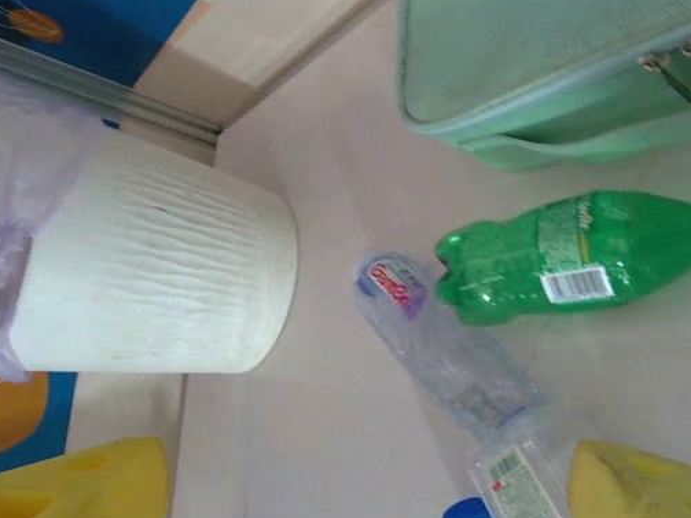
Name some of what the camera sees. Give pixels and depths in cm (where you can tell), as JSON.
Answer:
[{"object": "long clear bottle", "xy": [454, 348]}, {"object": "green bottle", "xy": [585, 259], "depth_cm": 25.1}]

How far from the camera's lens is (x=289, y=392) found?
1.763 ft

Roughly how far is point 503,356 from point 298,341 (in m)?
0.27

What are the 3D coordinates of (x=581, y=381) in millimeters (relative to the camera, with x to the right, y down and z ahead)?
(133, 69, 298)

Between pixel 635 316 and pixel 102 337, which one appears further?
pixel 102 337

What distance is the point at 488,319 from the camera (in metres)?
0.31

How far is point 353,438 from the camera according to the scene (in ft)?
1.46

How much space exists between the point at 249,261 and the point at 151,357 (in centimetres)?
12.9

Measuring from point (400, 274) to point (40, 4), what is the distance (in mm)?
568

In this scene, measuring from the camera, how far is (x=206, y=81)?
76.5cm

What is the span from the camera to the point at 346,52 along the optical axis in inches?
23.04

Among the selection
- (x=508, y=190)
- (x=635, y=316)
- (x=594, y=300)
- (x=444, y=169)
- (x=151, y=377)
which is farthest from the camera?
(x=151, y=377)

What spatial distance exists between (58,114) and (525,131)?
37.3 centimetres

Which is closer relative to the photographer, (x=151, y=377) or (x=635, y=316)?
(x=635, y=316)

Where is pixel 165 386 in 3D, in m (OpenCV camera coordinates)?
(-0.262, 0.186, 0.787)

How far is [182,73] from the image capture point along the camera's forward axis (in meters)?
0.75

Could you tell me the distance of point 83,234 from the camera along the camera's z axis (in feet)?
1.41

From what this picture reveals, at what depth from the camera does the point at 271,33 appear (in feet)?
2.16
